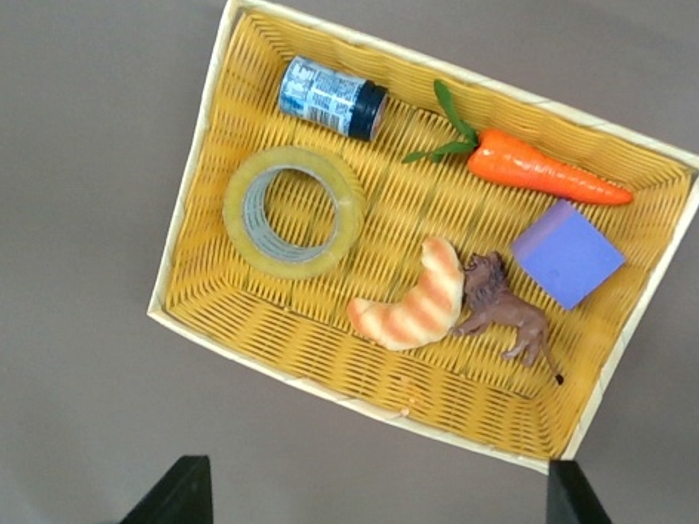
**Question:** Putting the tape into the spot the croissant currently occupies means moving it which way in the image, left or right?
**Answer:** right

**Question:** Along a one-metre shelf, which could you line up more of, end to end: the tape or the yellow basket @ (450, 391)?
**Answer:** the tape

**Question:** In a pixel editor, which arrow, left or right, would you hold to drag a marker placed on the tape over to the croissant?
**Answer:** right

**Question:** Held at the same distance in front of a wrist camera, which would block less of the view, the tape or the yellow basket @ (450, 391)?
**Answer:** the tape

